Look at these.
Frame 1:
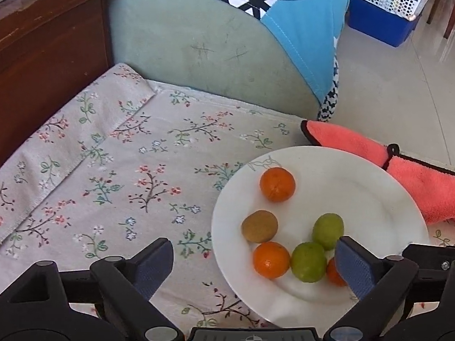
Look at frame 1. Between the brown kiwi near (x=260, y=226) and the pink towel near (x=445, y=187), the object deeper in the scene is the pink towel.
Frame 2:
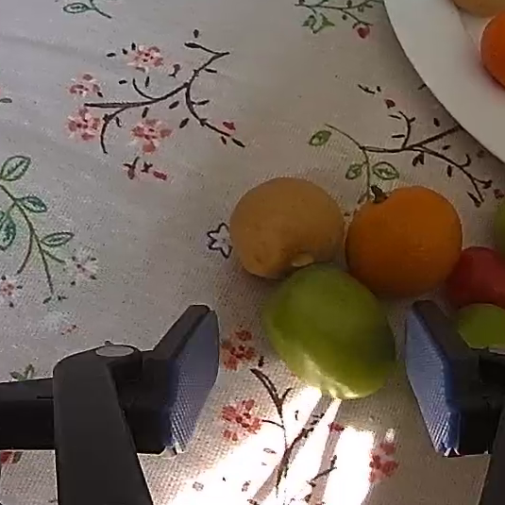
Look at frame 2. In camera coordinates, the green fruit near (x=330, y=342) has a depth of 6 inches.
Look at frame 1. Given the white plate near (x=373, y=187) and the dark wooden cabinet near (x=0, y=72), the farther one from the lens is the white plate.
